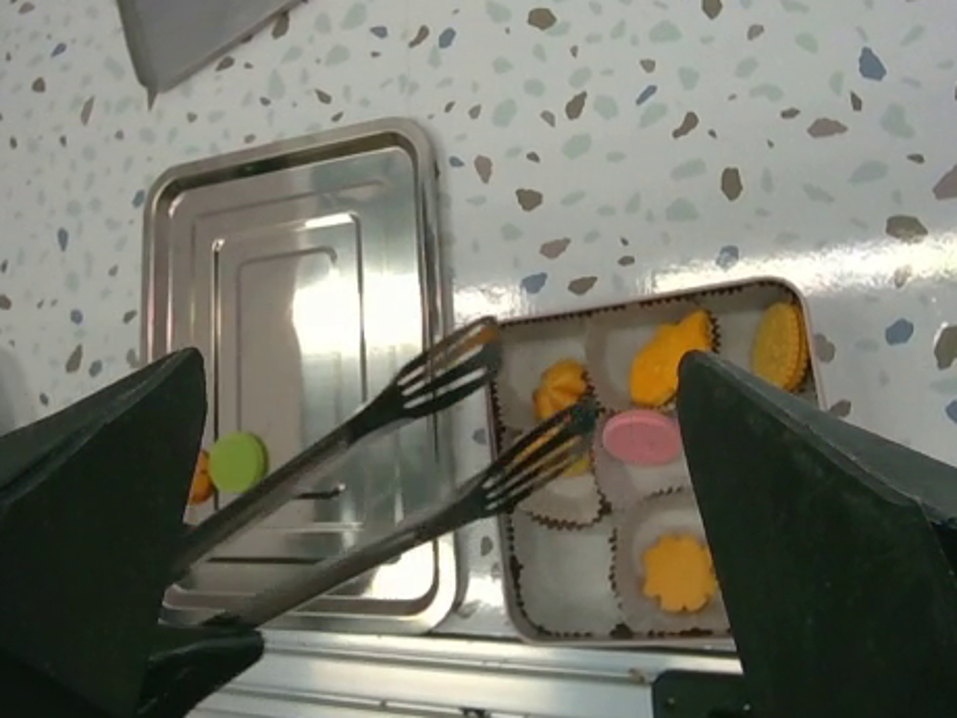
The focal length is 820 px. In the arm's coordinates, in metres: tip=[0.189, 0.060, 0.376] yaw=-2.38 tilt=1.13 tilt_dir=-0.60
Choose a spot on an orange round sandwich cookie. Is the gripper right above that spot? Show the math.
Orange round sandwich cookie: at (779, 359)
Spot straight below the gripper: (700, 424)
Gap right in the picture ~ 0.047 m
Gap up in the picture ~ 0.032 m
Picture right, in the arm's axes = (cos(yaw), sin(yaw)) = (cos(-2.38), sin(-2.38)) = (-0.724, -0.690)
Picture up, in the arm's axes = (-sin(yaw), cos(yaw)) = (0.690, -0.724)
Move = gap right * picture right + gap up * picture up = 0.047 * (-0.724, -0.690) + 0.032 * (0.690, -0.724) = (-0.012, -0.056) m
New position = tip + move = (0.189, 0.060) + (-0.012, -0.056) = (0.177, 0.004) m
Length of the move = sqrt((-0.012)**2 + (-0.056)**2) = 0.057 m
Lined up (within 0.02 m)? 0.057 >= 0.02, so no
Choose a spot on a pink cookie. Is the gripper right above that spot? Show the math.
Pink cookie: at (641, 436)
Spot straight below the gripper: (700, 424)
Gap right in the picture ~ -0.027 m
Gap up in the picture ~ -0.006 m
Picture right, in the arm's axes = (cos(yaw), sin(yaw)) = (cos(-2.38), sin(-2.38)) = (-0.724, -0.690)
Picture up, in the arm's axes = (-sin(yaw), cos(yaw)) = (0.690, -0.724)
Move = gap right * picture right + gap up * picture up = -0.027 * (-0.724, -0.690) + (-0.006) * (0.690, -0.724) = (0.015, 0.023) m
New position = tip + move = (0.189, 0.060) + (0.015, 0.023) = (0.204, 0.083) m
Length of the move = sqrt(0.015**2 + 0.023**2) = 0.027 m
Lined up (within 0.02 m)? 0.027 >= 0.02, so no
